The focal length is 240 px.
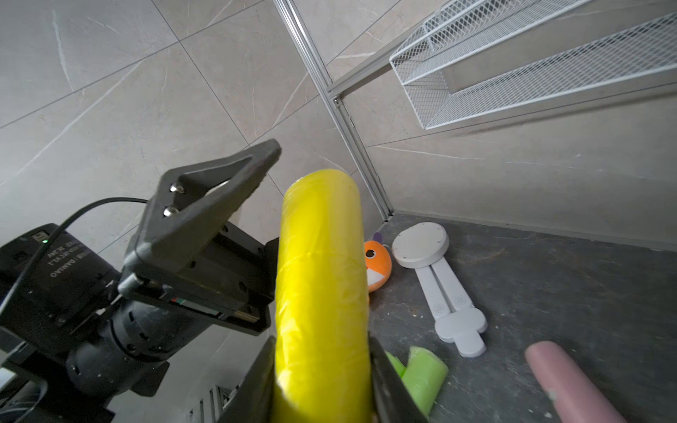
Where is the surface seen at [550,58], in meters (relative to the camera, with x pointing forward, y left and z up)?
(0.331, -0.314, 0.200)

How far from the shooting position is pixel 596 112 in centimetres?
33.8

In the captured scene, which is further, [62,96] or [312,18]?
[312,18]

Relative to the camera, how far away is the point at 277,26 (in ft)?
2.110

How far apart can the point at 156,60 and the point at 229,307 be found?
2.013 ft

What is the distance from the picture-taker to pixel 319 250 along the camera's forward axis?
0.089m

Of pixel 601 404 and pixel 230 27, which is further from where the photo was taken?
pixel 230 27

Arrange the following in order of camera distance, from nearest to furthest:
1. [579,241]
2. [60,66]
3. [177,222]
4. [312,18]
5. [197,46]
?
[177,222] < [579,241] < [60,66] < [197,46] < [312,18]

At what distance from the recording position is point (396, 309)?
51.2cm

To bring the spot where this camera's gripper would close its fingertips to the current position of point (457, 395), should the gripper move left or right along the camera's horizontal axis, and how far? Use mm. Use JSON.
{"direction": "right", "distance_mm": 193}

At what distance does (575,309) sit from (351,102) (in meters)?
0.634

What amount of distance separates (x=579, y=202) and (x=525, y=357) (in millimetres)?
287

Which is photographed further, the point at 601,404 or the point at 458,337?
the point at 458,337

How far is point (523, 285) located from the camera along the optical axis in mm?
411

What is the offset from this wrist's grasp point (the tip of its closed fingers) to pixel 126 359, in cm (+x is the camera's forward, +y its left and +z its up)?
(5.0, 12.3, -3.4)

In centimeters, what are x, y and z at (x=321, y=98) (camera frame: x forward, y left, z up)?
(72.7, 1.2, 32.5)

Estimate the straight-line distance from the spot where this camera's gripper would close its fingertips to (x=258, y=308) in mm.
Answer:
94

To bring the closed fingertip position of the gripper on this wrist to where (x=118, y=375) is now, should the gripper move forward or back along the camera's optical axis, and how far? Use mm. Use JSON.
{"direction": "forward", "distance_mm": 53}

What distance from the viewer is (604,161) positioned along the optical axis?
362mm

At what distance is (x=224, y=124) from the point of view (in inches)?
23.62

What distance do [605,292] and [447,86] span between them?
1.287 ft

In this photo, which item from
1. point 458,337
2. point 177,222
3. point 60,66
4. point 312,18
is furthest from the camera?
point 312,18

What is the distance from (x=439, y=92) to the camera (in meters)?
0.443

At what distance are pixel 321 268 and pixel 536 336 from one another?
438 mm

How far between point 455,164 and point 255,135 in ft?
1.675

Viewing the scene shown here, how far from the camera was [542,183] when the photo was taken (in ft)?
1.457

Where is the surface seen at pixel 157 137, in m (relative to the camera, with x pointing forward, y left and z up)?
(0.533, 0.378, 0.157)
